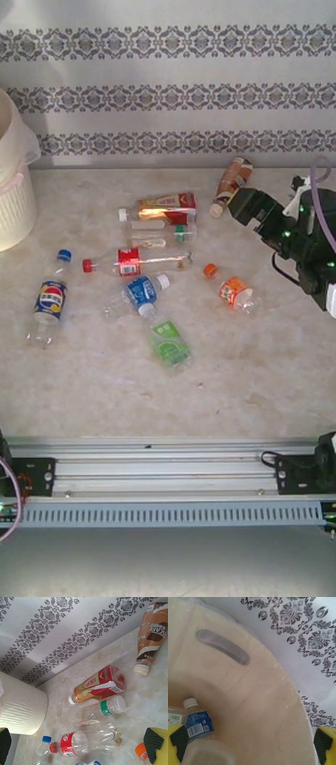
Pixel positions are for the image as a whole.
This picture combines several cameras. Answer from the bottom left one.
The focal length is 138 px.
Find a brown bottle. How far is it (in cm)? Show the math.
Location: (152, 630)
Edge pixels: (138, 633), (163, 641)
Size in pixels = √((163 - 138)² + (641 - 633)²) = 26 px
Actual size ≈ 5.8 cm
Distance = focal length · actual size / size in pixels = 138 · 5.8 / 26 = 30.8 cm
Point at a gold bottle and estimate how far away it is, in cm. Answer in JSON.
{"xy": [99, 685], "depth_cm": 34.3}
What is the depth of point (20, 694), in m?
0.55
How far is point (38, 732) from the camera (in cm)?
60.8
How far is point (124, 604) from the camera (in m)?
0.37
